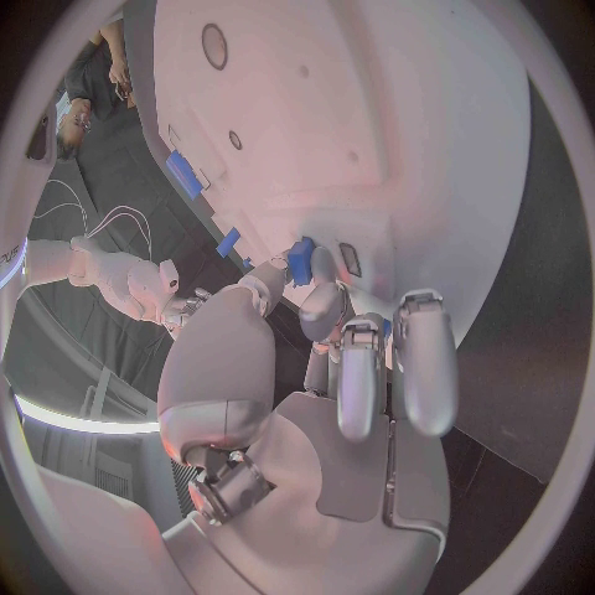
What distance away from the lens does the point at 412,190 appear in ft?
0.170

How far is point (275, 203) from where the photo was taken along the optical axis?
13.1 cm

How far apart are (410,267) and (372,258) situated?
2.2cm

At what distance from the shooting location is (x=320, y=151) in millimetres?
62

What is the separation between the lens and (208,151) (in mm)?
126

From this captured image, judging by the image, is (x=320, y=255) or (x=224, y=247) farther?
(x=224, y=247)

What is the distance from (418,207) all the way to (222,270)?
3.849 feet

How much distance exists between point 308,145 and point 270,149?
1.10 inches

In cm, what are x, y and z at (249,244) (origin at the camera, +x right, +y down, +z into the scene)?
(-7.1, -6.3, 23.2)

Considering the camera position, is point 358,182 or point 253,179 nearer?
point 358,182

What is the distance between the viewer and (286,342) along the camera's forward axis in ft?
2.969

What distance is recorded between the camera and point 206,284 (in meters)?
1.006

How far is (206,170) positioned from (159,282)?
0.860 ft

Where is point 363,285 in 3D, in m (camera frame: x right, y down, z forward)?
(0.045, -0.007, 0.110)

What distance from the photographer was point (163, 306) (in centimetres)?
29.2

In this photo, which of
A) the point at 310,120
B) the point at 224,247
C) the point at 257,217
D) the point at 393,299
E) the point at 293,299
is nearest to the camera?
the point at 310,120

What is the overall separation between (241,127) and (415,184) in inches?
3.85

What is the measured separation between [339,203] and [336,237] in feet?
0.054

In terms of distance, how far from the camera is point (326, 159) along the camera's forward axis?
63mm

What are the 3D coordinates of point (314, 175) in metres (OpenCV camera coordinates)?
(0.008, -0.049, 0.074)

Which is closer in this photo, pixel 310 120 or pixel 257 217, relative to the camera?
pixel 310 120

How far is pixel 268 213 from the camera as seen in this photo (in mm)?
151

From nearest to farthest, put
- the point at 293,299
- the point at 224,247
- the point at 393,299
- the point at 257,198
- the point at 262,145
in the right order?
the point at 262,145 → the point at 393,299 → the point at 257,198 → the point at 224,247 → the point at 293,299
